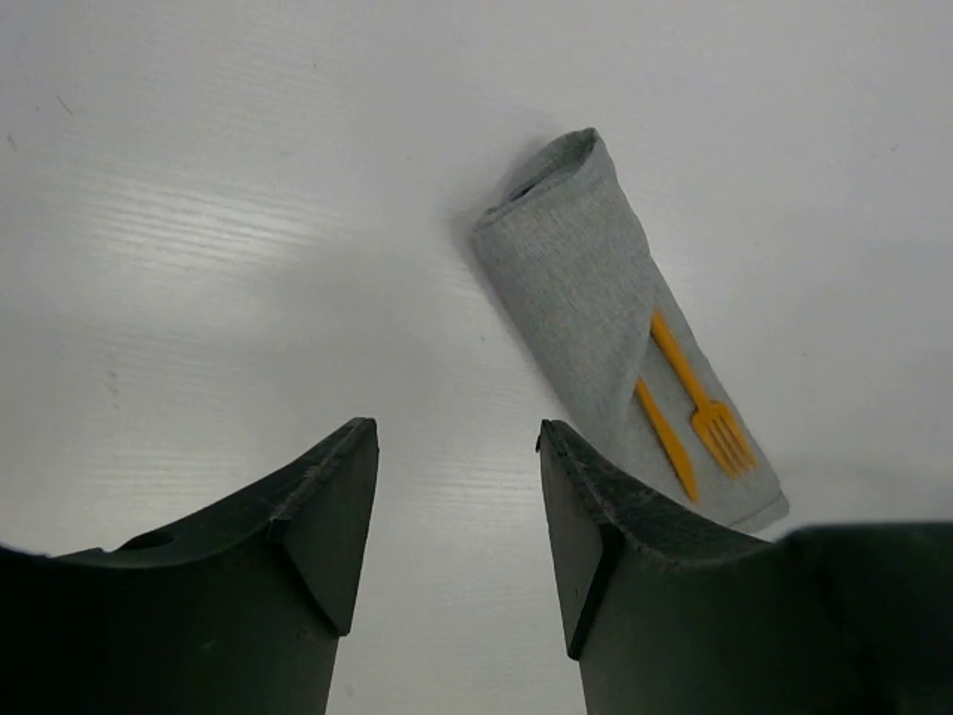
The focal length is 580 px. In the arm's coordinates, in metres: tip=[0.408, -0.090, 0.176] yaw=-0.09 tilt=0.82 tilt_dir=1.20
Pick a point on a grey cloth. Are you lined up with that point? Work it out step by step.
Grey cloth: at (560, 249)
Going straight down, the gripper lands at: (382, 363)
Gap right in the picture ≈ 0.086 m
Gap up in the picture ≈ 0.057 m
Picture right, in the arm's axes = (cos(yaw), sin(yaw)) = (cos(-0.09), sin(-0.09)) = (0.996, -0.090)
Picture up, in the arm's axes = (-sin(yaw), cos(yaw)) = (0.090, 0.996)
Move = gap right · picture right + gap up · picture up = 0.086 · (0.996, -0.090) + 0.057 · (0.090, 0.996) = (0.091, 0.049) m
Target = tip + move = (0.408, -0.090) + (0.091, 0.049) = (0.499, -0.041) m
Length of the move = √(0.091² + 0.049²) = 0.103 m
Lined up (within 0.02 m)? 0.103 ≥ 0.02, so no
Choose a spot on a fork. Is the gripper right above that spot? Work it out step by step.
Fork: at (716, 425)
Going straight down, the gripper lands at: (382, 363)
Gap right in the picture ≈ 0.194 m
Gap up in the picture ≈ -0.043 m
Picture right, in the arm's axes = (cos(yaw), sin(yaw)) = (cos(-0.09), sin(-0.09)) = (0.996, -0.090)
Picture up, in the arm's axes = (-sin(yaw), cos(yaw)) = (0.090, 0.996)
Move = gap right · picture right + gap up · picture up = 0.194 · (0.996, -0.090) + (-0.043) · (0.090, 0.996) = (0.189, -0.060) m
Target = tip + move = (0.408, -0.090) + (0.189, -0.060) = (0.597, -0.150) m
Length of the move = √(0.189² + (-0.060)²) = 0.198 m
Lined up (within 0.02 m)? 0.198 ≥ 0.02, so no
